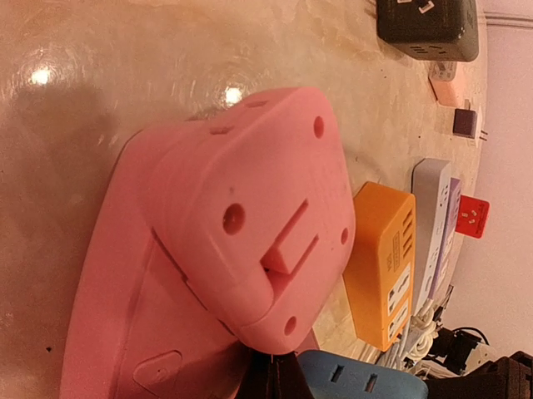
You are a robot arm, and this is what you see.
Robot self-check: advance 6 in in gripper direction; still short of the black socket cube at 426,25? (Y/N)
N
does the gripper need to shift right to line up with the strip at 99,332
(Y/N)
N
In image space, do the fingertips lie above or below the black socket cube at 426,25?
below
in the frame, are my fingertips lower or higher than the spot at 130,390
higher
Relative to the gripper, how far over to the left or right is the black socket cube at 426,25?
right 91 mm
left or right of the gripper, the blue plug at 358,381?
right
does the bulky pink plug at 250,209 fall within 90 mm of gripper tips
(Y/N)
Y
